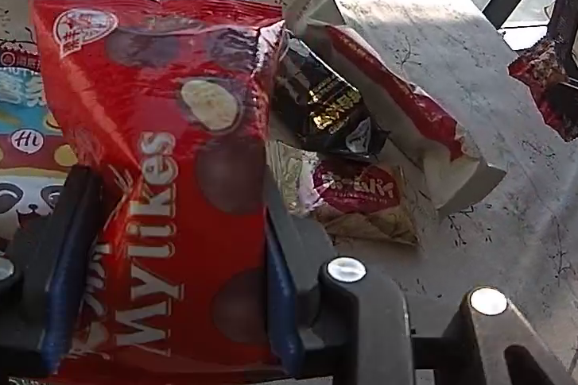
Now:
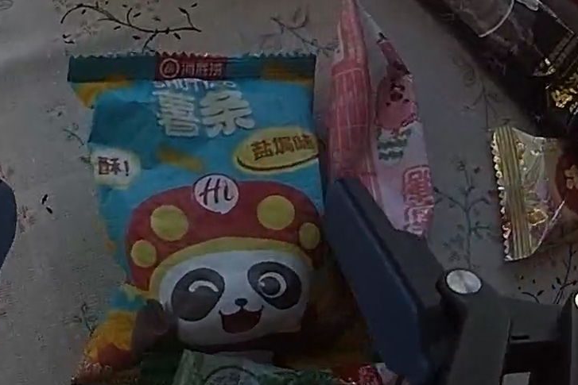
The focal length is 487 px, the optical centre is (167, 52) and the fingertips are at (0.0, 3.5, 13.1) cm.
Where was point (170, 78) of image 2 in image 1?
[7, 65]
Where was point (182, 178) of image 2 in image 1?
[4, 128]
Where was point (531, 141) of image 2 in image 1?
[296, 153]
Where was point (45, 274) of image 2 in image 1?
out of view
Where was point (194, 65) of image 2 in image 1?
[26, 59]
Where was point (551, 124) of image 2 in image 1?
[313, 142]
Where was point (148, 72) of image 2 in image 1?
out of view
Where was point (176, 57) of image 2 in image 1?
[13, 52]
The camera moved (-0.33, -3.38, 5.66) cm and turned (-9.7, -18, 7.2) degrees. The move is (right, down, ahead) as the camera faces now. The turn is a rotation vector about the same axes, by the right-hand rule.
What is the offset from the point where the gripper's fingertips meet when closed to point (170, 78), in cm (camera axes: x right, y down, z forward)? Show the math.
Match in image 1: (7, 65)
Lens distortion: small
Corrected for the turn = (7, 65) rotated by (9.7, 18, -7.2) degrees = (162, -7)
Shift in y = -7 - 78 = -85 px
Pixels from centre = -7 - 52 = -59 px
Depth = (focal length · move down - pixels from centre · move ahead) / shift = (487 · (-3.38) - (-59) · 5.66) / (-85) = (-1646.06 - (-333.94)) / (-85) = -1312.12 / (-85) = 15.4 cm
Right of the camera = (x - centre x) · depth / focal length = (170 - 167) · 15.4 / 487 = 0.1 cm
Down from the camera = (y - centre y) · depth / focal length = (78 - 52) · 15.4 / 487 = 0.8 cm
From the fingertips = (right, down, depth) - fingertips = (0.1, 0.8, 15.4) - (0.0, 3.5, 13.1) = (0.1, -2.7, 2.3) cm
If I closed now, would that point be between the fingertips? no
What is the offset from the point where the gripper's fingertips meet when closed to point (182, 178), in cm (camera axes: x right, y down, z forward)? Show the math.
Match in image 1: (4, 128)
Lens distortion: small
Corrected for the turn = (4, 128) rotated by (9.7, 18, -7.2) degrees = (169, 52)
Shift in y = 52 - 178 = -126 px
Pixels from centre = 52 - 52 = 0 px
Depth = (focal length · move down - pixels from centre · move ahead) / shift = (487 · (-3.38) - 0 · 5.66) / (-126) = (-1646.06 - 0) / (-126) = -1646.06 / (-126) = 13.1 cm
Right of the camera = (x - centre x) · depth / focal length = (182 - 167) · 13.1 / 487 = 0.4 cm
Down from the camera = (y - centre y) · depth / focal length = (178 - 52) · 13.1 / 487 = 3.4 cm
From the fingertips = (right, down, depth) - fingertips = (0.4, 3.4, 13.1) - (0.0, 3.5, 13.1) = (0.4, -0.1, 0.0) cm
If I closed now, would that point be between the fingertips? yes
